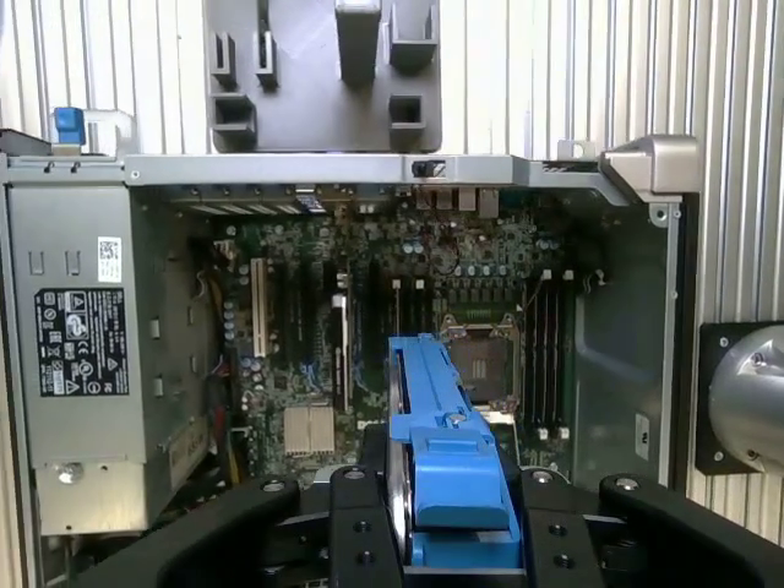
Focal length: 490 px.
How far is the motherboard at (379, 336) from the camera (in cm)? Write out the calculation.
Physical size ≈ 31.4 cm
Endpoints: (225, 343), (572, 328)
Size in the image = √((572 − 225)² + (343 − 328)²) = 347 px
Distance = focal length × physical size ÷ size in the image = 490 × 31.4 ÷ 347 = 44.3 cm
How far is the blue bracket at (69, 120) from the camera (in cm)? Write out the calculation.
Physical size ≈ 2.0 cm
Endpoints: (69, 107), (69, 143)
Size in the image = 143 − 107 = 36 px
Distance = focal length × physical size ÷ size in the image = 490 × 2.0 ÷ 36 = 27.2 cm
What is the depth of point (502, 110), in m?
0.450
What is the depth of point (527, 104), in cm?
45.2
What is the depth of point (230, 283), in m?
0.418
